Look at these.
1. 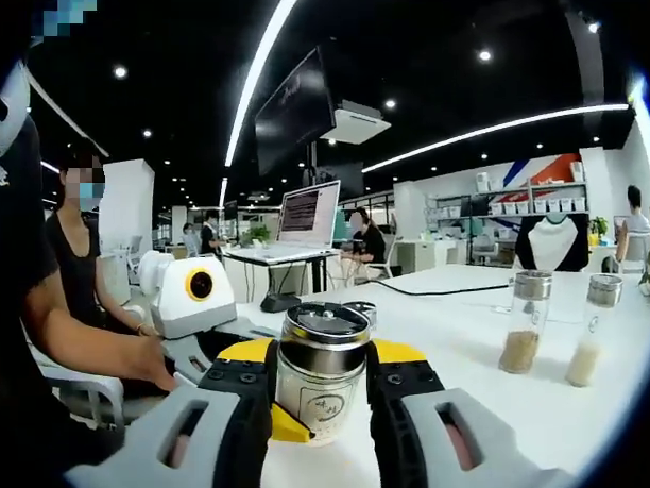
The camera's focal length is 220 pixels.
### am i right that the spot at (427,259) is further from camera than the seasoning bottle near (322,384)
Yes

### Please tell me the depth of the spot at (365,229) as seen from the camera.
2.49 m

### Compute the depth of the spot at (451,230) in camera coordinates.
4.45 m

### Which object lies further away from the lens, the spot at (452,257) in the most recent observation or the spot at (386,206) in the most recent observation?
The spot at (386,206) in the most recent observation

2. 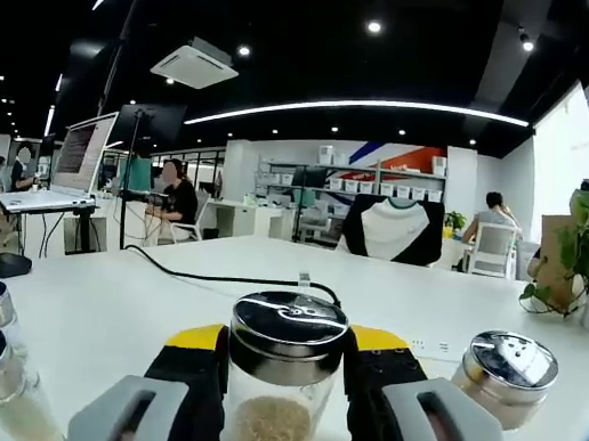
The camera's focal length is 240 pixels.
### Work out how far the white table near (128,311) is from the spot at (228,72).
3.15 m

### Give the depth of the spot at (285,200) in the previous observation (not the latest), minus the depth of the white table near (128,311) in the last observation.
0.74 m

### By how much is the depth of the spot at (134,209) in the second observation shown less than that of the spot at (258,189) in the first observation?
3.87 m

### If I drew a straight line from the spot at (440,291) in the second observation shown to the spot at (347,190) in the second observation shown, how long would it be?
4.59 m

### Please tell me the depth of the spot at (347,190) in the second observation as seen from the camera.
4.97 m

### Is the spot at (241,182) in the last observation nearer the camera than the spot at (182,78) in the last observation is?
No

